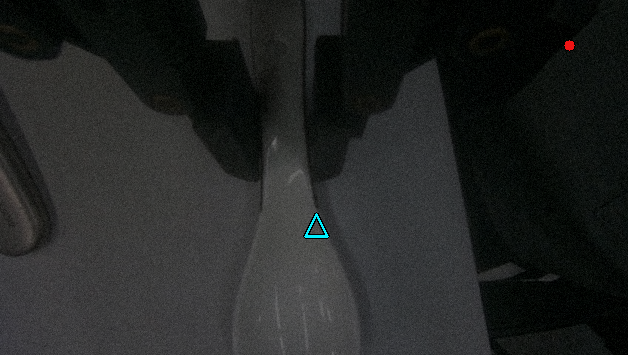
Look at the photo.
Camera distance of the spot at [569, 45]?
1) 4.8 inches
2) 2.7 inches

1) 4.8 inches

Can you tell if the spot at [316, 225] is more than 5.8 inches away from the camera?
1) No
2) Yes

1) No

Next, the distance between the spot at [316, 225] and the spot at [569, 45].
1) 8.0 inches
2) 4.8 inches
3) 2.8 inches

2) 4.8 inches

